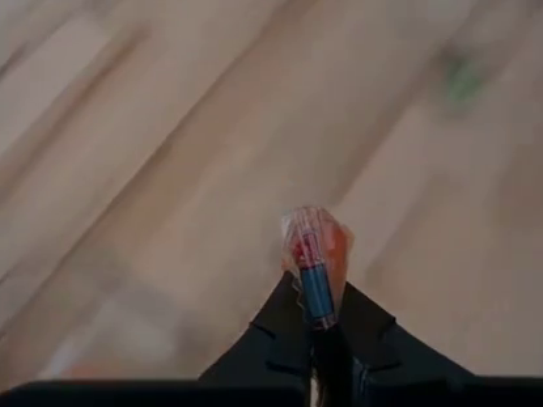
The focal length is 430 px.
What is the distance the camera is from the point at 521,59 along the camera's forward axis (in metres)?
0.372

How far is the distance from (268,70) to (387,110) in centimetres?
10.3

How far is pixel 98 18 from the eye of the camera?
35.5 centimetres

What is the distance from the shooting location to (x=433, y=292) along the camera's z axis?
31.5 centimetres

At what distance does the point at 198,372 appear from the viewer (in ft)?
0.949

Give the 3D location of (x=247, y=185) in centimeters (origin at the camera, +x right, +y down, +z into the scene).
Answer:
(-1.8, -1.4, 32.6)

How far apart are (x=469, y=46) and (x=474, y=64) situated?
0.018m

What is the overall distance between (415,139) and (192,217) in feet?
0.617

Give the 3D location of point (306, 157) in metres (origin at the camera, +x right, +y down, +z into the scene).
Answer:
(0.028, -0.036, 0.335)

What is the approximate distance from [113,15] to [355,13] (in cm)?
20.7

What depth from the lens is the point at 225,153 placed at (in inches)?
13.05

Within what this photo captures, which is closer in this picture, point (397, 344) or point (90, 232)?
point (397, 344)

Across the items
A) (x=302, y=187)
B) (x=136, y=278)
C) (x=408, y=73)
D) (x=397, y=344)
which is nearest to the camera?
(x=397, y=344)

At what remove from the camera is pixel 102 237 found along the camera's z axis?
0.308 meters

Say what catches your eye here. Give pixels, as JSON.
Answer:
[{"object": "small red-and-clear wrapped candy", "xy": [314, 244]}]

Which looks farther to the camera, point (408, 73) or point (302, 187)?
point (408, 73)

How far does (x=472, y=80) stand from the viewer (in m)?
0.363

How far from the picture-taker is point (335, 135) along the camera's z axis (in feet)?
1.121
